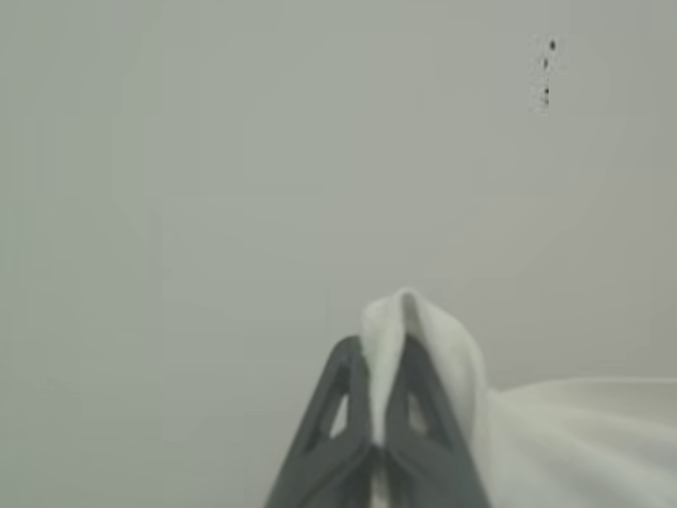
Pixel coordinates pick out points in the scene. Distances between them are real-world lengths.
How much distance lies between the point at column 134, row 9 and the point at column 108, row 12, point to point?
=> 1.7 centimeters
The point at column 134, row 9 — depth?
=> 45.0 centimeters
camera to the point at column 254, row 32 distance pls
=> 49.3 centimeters
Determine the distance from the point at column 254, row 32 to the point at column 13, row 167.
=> 19.5 centimeters
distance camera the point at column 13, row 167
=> 44.6 centimeters
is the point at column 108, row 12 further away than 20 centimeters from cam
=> yes
